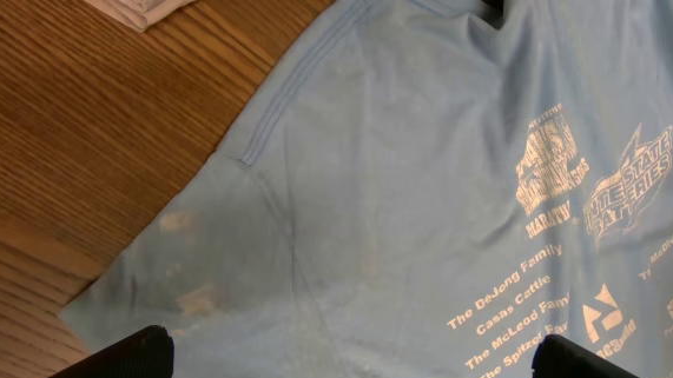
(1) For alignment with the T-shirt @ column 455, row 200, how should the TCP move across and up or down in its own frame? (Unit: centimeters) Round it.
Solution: Right: 7cm and down: 4cm
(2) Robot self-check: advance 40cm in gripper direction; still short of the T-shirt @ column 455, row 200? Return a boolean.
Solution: False
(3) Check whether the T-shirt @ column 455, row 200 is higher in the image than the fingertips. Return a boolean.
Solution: True
